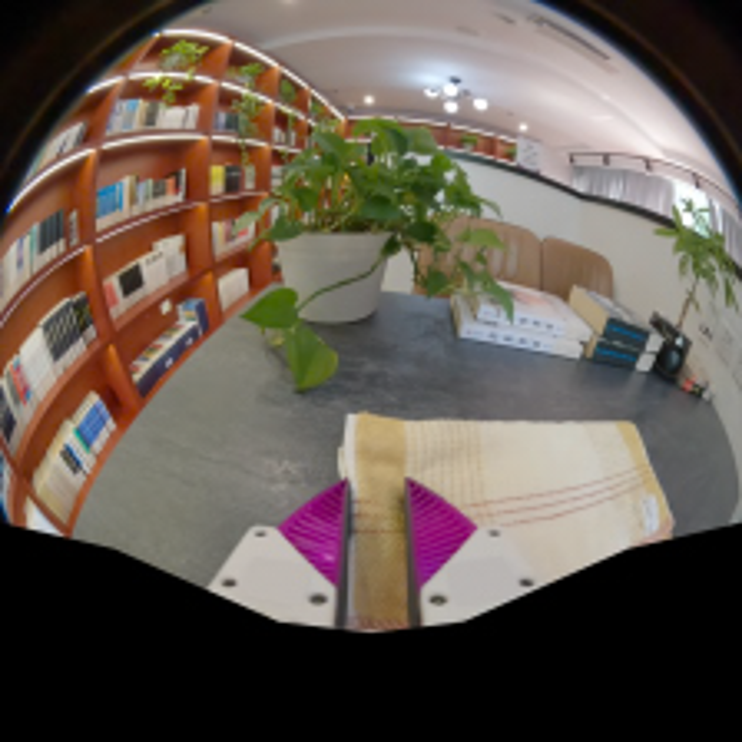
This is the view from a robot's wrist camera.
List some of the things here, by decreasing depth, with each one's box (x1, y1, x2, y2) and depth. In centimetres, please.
green potted plant: [460, 132, 480, 152], 327.8 cm
brown leather chair: [540, 238, 613, 301], 84.8 cm
brown leather chair: [421, 219, 543, 288], 80.2 cm
book: [470, 282, 593, 341], 40.2 cm
book: [450, 295, 583, 358], 38.9 cm
green potted plant: [242, 119, 513, 391], 29.9 cm
beige striped cloth: [338, 414, 672, 629], 17.6 cm

